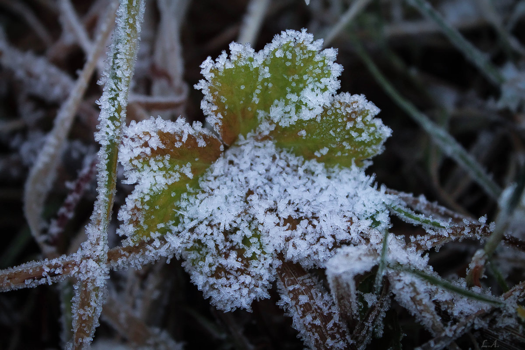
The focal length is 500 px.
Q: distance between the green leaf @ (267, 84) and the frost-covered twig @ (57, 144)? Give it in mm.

35 millimetres.

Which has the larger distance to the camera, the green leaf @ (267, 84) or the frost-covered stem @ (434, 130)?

The frost-covered stem.

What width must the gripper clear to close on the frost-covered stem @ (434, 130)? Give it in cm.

0.2 centimetres.

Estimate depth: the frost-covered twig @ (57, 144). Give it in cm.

7.2 centimetres.

